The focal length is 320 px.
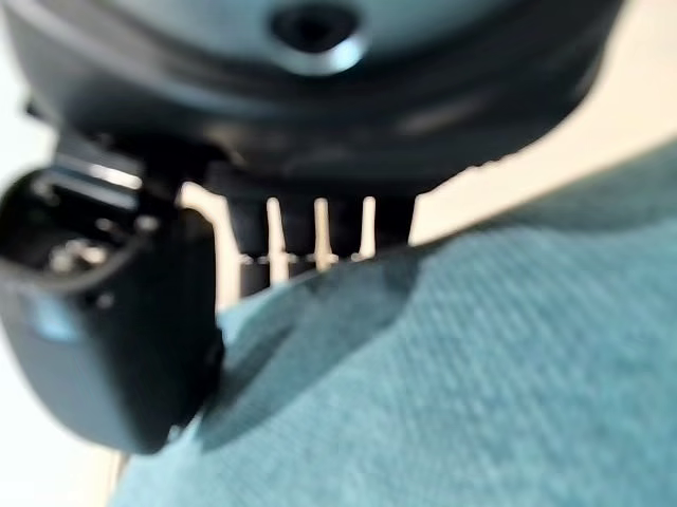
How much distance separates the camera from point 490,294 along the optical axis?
6.0cm

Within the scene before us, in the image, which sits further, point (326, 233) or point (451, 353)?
point (326, 233)

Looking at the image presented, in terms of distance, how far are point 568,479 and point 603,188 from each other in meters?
0.053

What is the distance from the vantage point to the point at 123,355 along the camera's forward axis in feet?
0.207

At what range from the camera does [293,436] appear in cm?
7.6

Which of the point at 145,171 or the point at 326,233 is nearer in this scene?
the point at 145,171

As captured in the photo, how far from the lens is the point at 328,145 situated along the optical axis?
0.060 meters

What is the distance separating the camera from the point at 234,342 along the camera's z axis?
0.102 m

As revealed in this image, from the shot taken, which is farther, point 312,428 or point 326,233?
point 326,233

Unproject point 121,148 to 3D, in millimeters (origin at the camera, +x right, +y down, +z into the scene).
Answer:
(-40, -22, 60)

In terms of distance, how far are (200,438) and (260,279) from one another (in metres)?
0.060

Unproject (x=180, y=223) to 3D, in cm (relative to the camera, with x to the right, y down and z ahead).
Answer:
(-3.2, -0.8, 6.6)

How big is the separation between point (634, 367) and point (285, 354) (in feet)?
0.251

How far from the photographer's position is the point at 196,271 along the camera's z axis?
0.234 ft

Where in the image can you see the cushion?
[476,392]

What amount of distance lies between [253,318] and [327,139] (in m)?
0.065

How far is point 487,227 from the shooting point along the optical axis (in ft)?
0.221

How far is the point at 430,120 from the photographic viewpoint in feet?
0.178
